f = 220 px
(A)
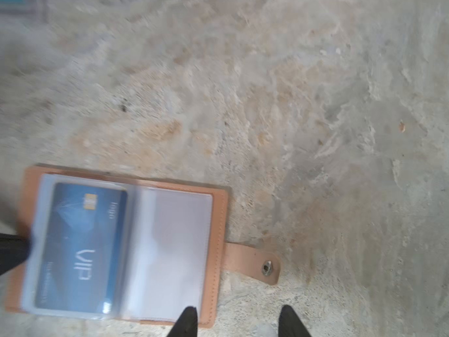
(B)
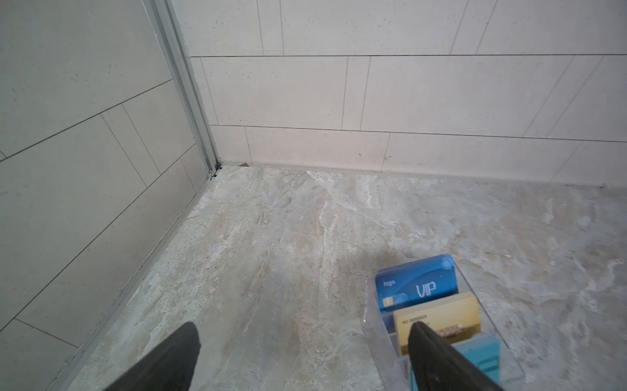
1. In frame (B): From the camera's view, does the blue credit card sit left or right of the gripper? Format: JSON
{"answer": "right"}
